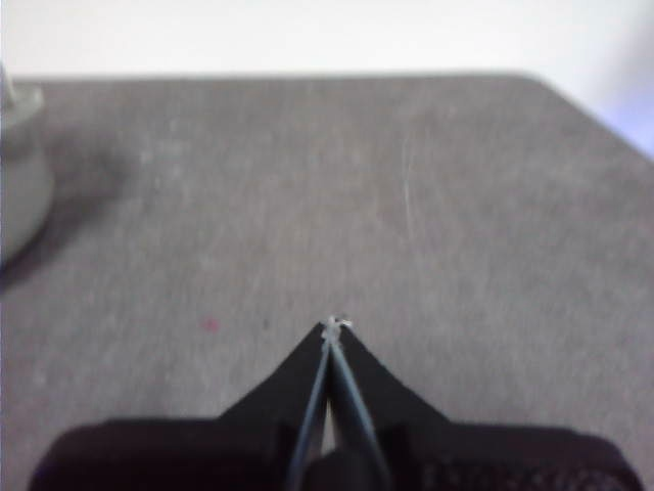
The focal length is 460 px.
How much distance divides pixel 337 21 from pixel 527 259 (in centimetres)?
46.5

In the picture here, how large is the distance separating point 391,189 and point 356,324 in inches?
7.03

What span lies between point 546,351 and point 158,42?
0.64 metres

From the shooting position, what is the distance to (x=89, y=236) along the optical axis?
0.38 m

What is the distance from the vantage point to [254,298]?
0.33 metres

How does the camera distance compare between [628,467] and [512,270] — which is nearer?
[628,467]

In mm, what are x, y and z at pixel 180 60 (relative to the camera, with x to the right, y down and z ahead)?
(-226, -268, 677)

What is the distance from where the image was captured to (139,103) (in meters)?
0.61

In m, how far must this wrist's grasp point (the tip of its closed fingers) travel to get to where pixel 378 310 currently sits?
0.20

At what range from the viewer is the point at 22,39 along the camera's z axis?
25.30 inches

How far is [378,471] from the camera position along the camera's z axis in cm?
7.2

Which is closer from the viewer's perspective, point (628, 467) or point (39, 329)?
point (628, 467)

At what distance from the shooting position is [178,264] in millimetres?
353

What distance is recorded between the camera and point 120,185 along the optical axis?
440 mm

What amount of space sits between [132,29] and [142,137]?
229mm

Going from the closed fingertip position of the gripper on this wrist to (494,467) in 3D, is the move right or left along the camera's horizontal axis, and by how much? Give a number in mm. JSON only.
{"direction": "right", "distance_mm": 17}

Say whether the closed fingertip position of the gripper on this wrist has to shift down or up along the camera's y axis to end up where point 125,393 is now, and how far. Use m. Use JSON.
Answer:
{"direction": "down", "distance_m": 0.056}

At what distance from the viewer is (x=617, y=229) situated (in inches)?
15.80

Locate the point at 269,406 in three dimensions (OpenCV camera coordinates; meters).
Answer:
(-0.012, 0.029, 0.083)

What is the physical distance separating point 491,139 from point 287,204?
0.878ft

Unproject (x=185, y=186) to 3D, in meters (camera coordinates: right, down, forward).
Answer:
(-0.144, -0.055, 0.443)

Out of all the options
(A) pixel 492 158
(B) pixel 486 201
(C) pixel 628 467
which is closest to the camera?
(C) pixel 628 467

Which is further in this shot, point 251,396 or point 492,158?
point 492,158

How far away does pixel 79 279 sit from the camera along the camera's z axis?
13.29 inches

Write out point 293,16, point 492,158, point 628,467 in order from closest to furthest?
point 628,467 → point 492,158 → point 293,16

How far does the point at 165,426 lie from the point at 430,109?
61.0cm

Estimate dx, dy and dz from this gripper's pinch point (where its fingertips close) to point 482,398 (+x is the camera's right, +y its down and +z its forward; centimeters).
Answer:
(8.4, 5.9, 14.4)
